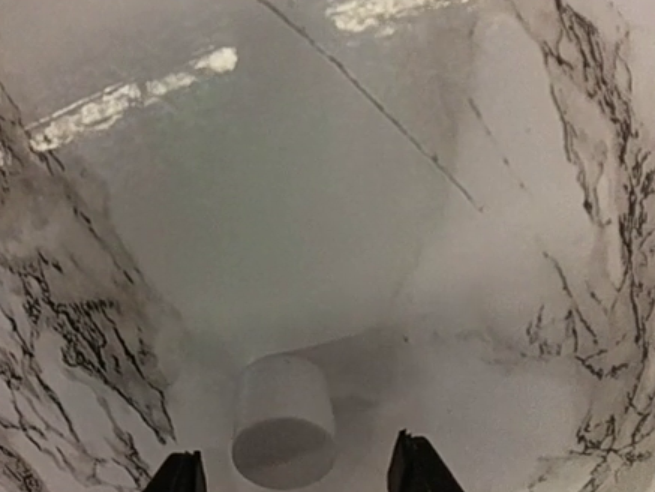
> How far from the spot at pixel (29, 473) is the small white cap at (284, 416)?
Around 8.4 cm, point to point.
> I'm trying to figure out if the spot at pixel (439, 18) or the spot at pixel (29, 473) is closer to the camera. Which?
That's the spot at pixel (439, 18).
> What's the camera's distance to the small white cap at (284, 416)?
I'd say 8.9 cm.
